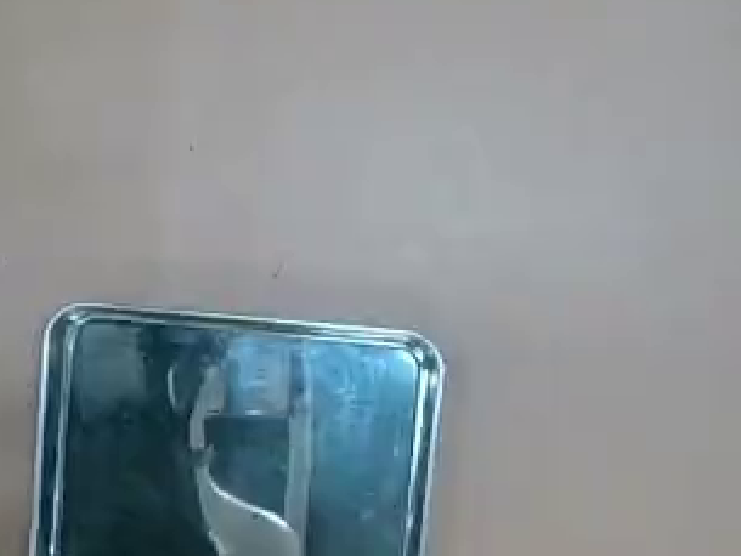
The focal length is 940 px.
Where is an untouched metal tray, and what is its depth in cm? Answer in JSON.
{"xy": [239, 467], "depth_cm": 64.1}
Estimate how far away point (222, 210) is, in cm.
63.0
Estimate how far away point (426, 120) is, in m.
0.631
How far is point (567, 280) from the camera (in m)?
0.647
